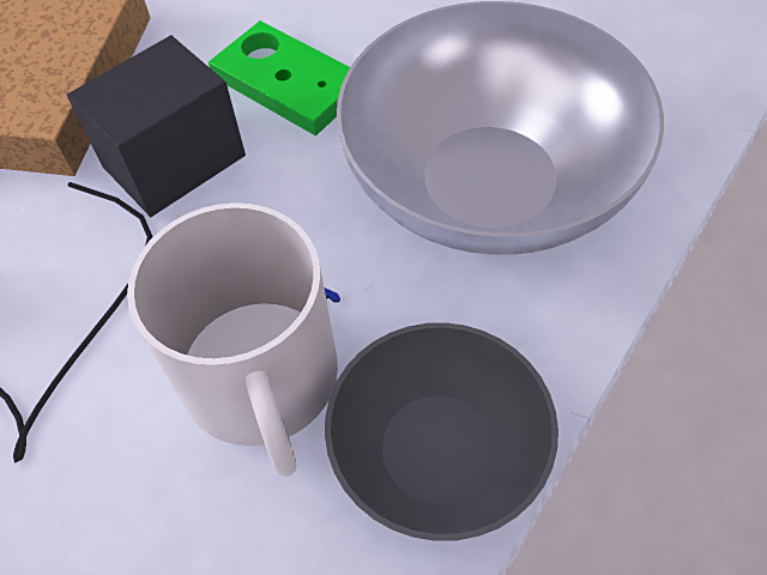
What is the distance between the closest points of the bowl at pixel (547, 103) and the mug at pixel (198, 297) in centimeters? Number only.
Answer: 5.5
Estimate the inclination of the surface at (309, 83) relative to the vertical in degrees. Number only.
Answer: 90
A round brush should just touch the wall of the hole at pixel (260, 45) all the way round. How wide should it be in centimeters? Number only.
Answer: 2.7
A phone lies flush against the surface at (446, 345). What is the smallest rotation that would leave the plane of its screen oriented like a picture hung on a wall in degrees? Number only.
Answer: 27
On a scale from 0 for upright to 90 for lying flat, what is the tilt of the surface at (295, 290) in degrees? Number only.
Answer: 0
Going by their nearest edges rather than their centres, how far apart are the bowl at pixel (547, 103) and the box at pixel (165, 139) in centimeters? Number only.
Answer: 6.7
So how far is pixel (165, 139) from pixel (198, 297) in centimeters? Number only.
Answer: 10.3
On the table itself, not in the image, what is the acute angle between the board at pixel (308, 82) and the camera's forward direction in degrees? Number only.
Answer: 49
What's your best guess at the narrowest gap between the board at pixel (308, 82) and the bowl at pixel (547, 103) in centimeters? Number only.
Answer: 3.6
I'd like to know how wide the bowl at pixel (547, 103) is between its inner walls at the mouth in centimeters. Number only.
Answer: 17.9
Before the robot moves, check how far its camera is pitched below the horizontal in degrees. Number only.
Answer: 57
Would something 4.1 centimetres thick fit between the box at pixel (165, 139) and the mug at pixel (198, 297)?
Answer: Yep.
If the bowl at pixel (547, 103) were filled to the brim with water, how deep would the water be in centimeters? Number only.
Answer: 6.0
